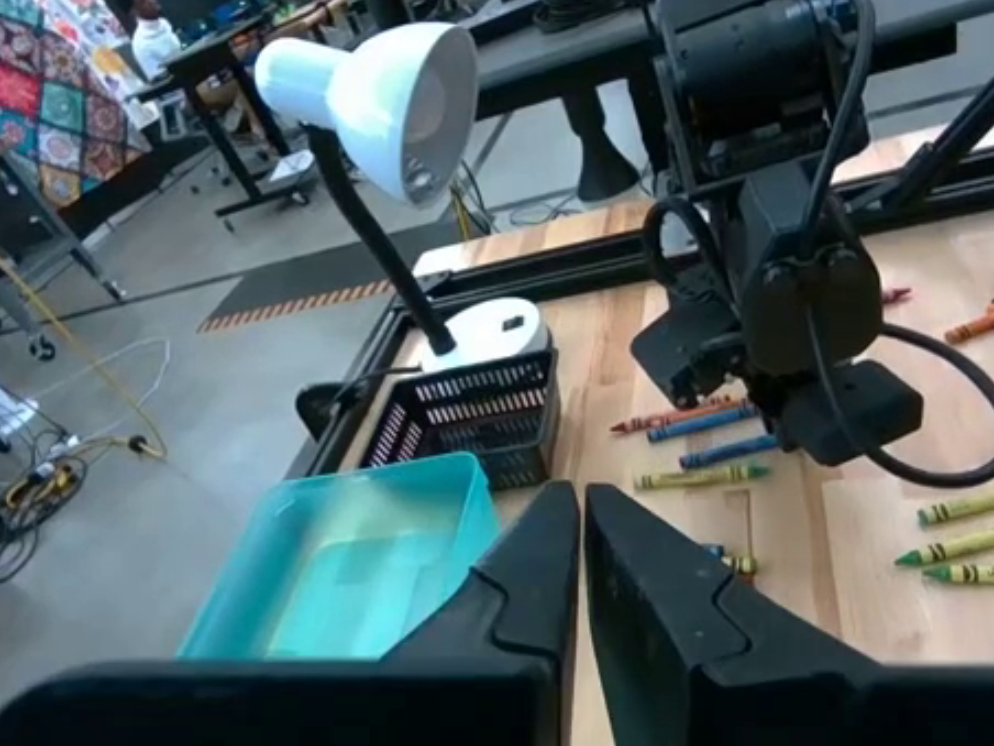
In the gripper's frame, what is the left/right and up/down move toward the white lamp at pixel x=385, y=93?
left by 0.099 m, then up by 0.079 m

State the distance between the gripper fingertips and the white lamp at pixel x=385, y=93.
0.433 m

